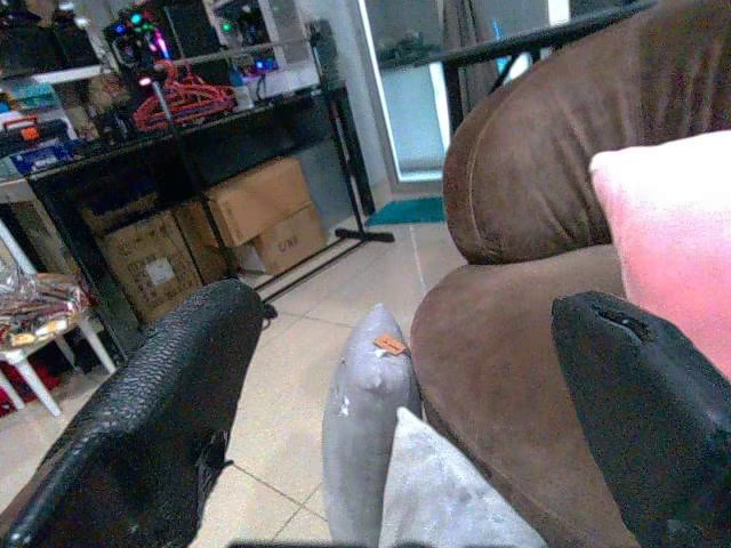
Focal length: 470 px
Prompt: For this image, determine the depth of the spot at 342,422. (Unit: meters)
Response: about 0.669 m

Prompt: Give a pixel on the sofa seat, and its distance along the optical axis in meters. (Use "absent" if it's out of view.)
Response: 514,343, 0.558 m

